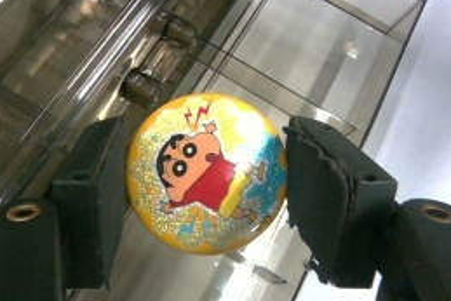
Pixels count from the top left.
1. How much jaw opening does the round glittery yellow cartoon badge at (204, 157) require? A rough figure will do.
4 cm
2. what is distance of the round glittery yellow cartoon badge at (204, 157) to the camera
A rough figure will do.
9 cm
